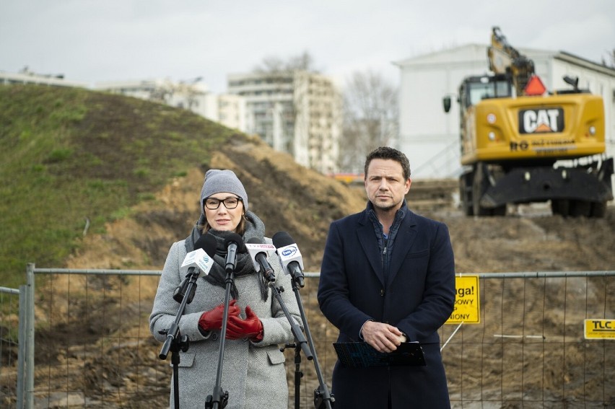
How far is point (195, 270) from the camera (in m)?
3.855
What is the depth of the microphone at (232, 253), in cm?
392.4
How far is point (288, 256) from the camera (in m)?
3.943
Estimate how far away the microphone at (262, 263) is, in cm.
403.5
